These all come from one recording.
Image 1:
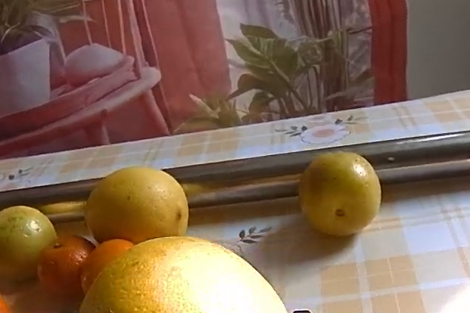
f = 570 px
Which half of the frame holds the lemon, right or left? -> Right.
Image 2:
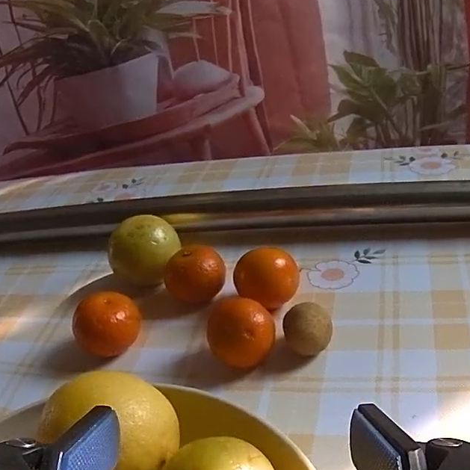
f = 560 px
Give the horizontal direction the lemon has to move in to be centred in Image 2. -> Right.
